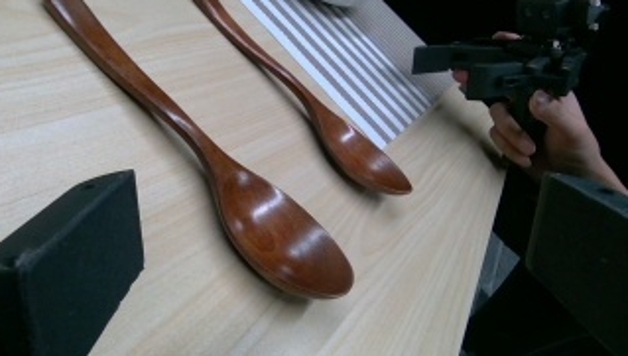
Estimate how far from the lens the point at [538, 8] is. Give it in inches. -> 14.1 in
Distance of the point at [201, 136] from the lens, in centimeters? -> 17.8 cm
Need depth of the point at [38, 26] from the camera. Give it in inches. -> 6.8 in
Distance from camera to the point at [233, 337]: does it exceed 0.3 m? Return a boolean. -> false
